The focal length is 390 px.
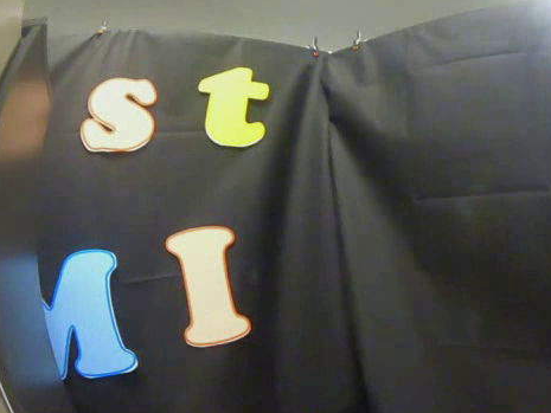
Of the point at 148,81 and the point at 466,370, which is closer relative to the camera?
the point at 466,370

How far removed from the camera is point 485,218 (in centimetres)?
68.1

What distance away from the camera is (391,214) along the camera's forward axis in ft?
2.968

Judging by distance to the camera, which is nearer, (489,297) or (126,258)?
(489,297)

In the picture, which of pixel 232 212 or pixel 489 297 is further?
pixel 232 212

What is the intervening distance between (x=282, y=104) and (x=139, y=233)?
1.984 feet

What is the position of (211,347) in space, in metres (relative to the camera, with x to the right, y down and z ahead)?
(-0.176, 0.371, 0.863)

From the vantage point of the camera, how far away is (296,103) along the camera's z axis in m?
1.172

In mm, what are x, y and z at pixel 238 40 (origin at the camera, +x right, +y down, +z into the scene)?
(-173, -628, 1174)

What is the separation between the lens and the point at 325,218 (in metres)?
1.034

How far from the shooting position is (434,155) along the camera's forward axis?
81.0 centimetres

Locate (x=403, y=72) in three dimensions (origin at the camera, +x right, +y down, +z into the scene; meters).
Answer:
(0.326, -0.446, 0.980)

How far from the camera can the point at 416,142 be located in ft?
2.810

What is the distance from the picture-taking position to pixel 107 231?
842mm

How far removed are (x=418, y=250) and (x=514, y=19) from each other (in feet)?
2.437

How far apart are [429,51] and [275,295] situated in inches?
34.13

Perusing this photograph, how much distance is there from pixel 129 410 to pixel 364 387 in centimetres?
63.7

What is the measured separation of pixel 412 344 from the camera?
2.610 feet

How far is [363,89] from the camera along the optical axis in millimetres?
1081

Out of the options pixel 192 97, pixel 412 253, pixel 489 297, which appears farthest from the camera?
pixel 192 97

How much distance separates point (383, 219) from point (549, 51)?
0.633 metres

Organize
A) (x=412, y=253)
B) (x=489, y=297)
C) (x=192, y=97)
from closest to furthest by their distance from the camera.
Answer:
(x=489, y=297) → (x=412, y=253) → (x=192, y=97)

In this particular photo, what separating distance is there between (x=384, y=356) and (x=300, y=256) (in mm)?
366
